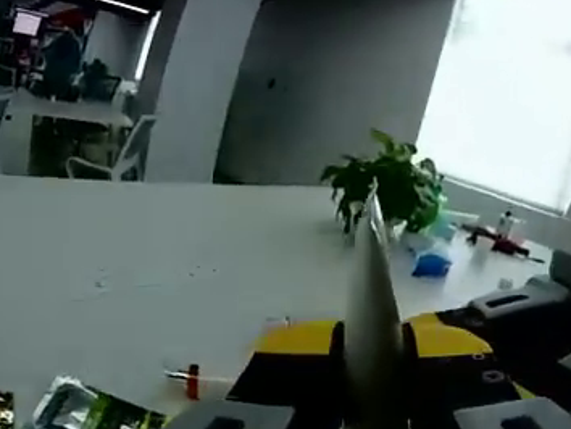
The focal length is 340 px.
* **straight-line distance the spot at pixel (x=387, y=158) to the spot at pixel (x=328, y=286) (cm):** 49.8
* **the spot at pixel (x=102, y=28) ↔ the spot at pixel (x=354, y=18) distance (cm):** 446.8
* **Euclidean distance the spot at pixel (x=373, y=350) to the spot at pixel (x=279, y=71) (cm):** 365.2
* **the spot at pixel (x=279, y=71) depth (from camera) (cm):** 340.5
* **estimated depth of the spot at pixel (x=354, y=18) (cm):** 277.9
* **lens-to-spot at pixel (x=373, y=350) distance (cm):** 9.0
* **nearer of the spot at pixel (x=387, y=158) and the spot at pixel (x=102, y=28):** spot at pixel (x=387, y=158)
